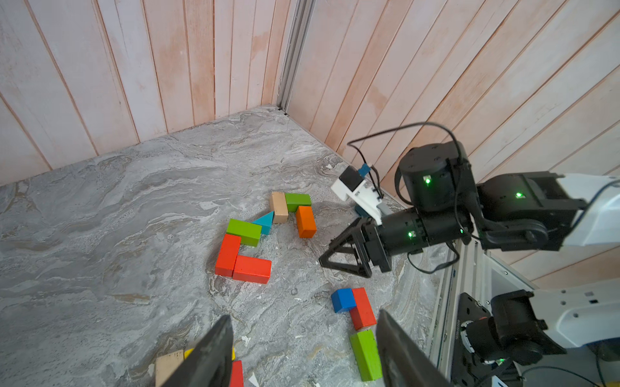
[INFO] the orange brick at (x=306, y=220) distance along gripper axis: 13 in
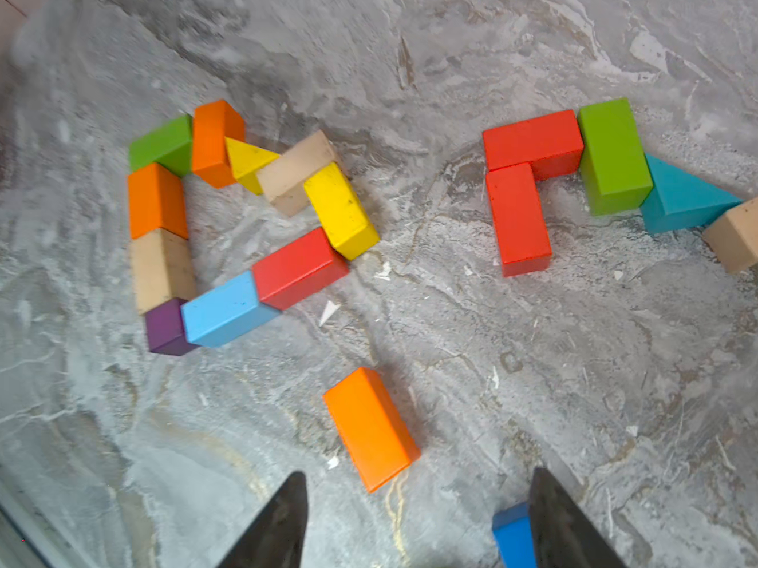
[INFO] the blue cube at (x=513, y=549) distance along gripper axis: 2 in
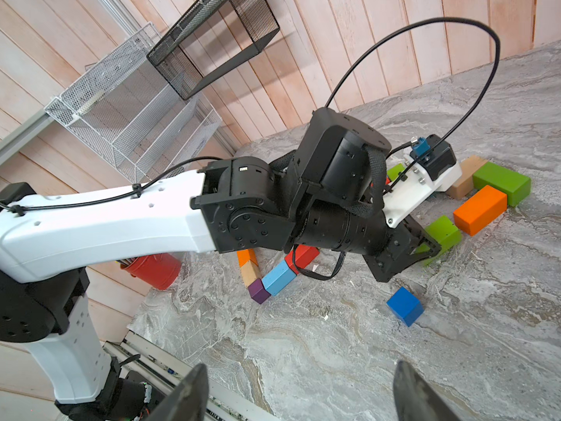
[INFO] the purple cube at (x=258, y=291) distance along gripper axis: 13 in
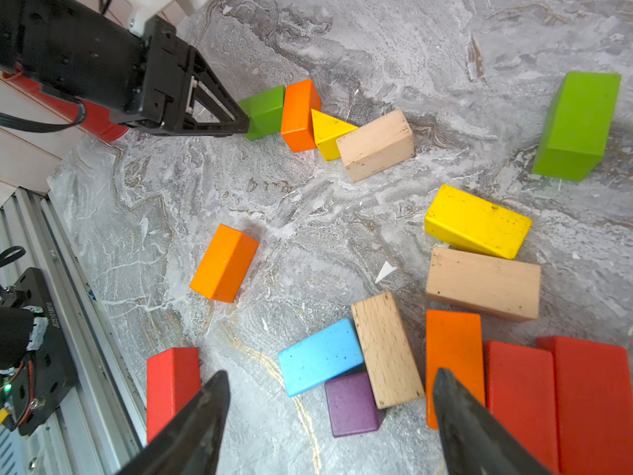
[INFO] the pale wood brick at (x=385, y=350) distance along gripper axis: 2 in
